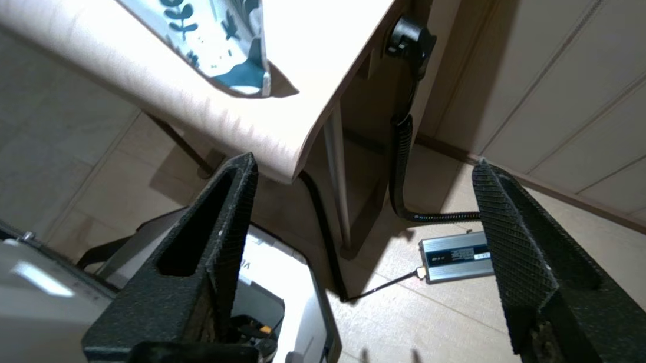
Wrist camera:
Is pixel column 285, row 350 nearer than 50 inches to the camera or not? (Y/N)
Y.
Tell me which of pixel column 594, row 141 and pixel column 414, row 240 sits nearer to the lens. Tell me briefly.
Pixel column 594, row 141 is nearer.
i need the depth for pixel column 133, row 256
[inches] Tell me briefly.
Estimated at 30.3 inches.
